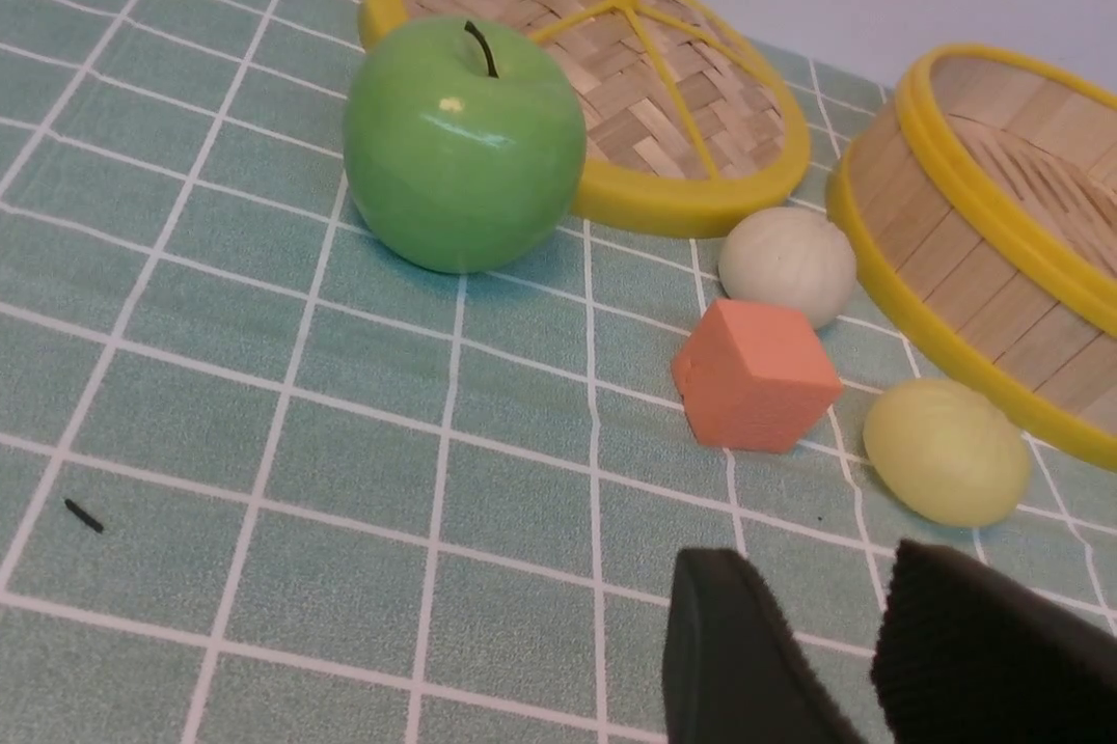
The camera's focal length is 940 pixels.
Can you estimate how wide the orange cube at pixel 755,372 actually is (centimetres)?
Around 5.6 centimetres.

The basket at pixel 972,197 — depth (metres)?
Around 0.371 metres.

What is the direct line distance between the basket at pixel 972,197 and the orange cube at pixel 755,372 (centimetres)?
Around 15.0 centimetres.

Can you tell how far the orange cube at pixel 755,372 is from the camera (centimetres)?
Around 29.5 centimetres.

